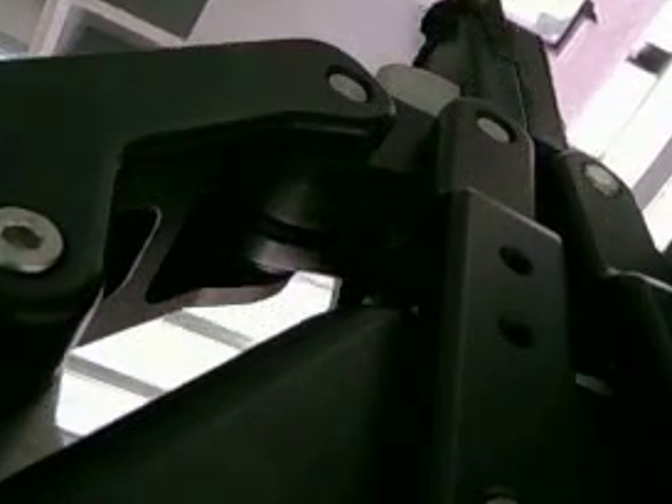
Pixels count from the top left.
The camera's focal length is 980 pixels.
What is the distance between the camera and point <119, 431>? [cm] 7.3 cm
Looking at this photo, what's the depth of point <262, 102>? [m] 0.107 m
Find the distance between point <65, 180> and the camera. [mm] 85 mm
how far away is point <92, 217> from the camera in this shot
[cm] 8.3 cm
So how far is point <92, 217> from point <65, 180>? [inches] 0.2 in
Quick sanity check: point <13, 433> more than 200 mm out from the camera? nope
